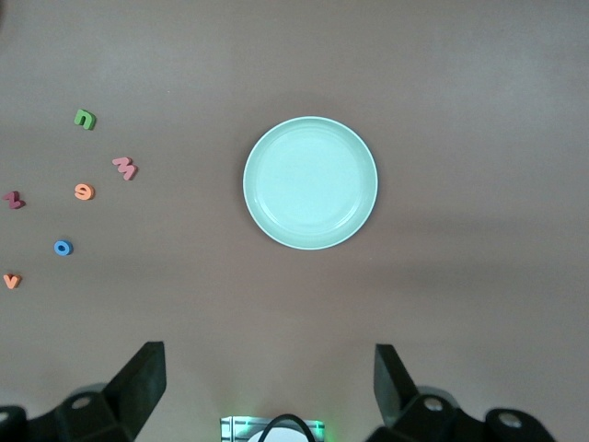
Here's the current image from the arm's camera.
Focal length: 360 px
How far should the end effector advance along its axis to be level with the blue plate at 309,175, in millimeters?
391 millimeters
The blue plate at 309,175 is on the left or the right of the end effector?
right
